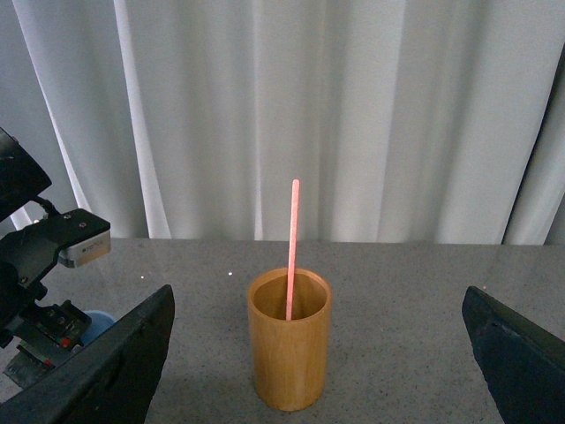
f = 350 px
distance between the chopstick at (291, 247) and the holder at (290, 349)	10 centimetres
shallower of point (334, 310) and the holder at (290, 349)	the holder at (290, 349)
real distance point (508, 406) to point (463, 204)	59 centimetres
point (494, 381)-the chopstick at (291, 247) closer to camera	point (494, 381)
farther of point (221, 223) and point (433, 356)	point (221, 223)
point (221, 223) to point (334, 310) dist	30 centimetres
